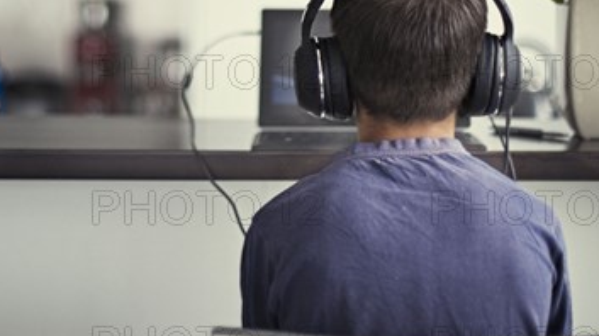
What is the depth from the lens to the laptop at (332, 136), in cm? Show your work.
Edges: (250, 147), (483, 147)
Physical size parallel to the image plane ≈ 37.8 cm
Apparent size = 483 - 250 = 233 px
Focal length ≈ 1260 px
Depth = focal length · physical size / apparent size = 1260 · 37.8 / 233 = 204.4 cm
